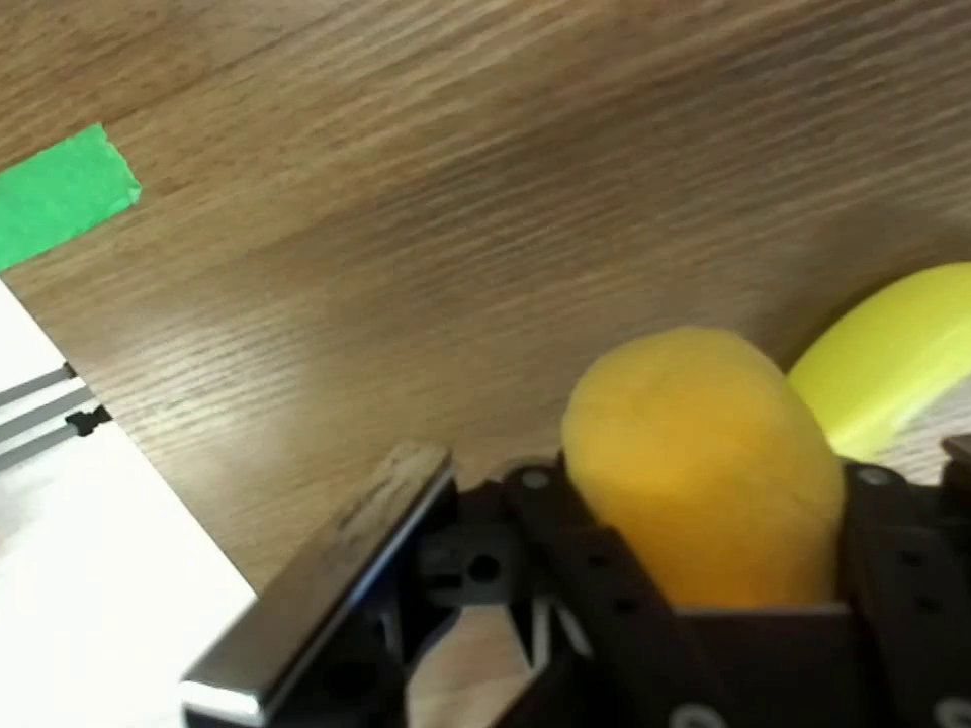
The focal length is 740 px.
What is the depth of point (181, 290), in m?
0.238
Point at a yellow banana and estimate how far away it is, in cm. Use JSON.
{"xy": [956, 314], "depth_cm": 19.8}
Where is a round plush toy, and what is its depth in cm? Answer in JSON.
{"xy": [705, 468], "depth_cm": 12.6}
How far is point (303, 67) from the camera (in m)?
0.203
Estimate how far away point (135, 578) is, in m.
1.365
